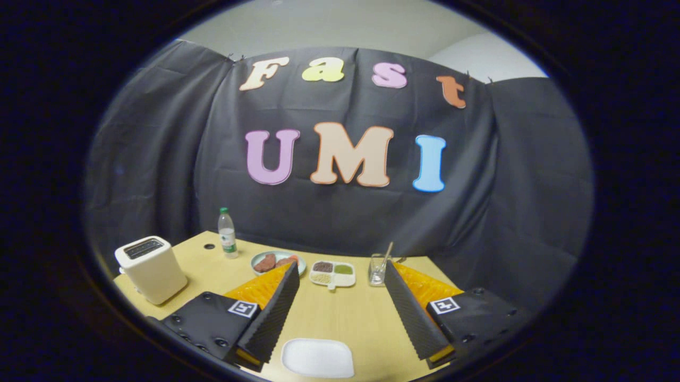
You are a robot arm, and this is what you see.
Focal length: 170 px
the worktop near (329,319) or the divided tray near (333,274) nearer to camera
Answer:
The worktop
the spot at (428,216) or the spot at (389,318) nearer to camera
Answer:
The spot at (389,318)
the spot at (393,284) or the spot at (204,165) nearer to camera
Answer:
The spot at (393,284)
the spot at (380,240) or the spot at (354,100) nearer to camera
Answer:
The spot at (354,100)
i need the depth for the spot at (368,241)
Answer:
788mm
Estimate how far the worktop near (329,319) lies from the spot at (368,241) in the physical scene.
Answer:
485mm
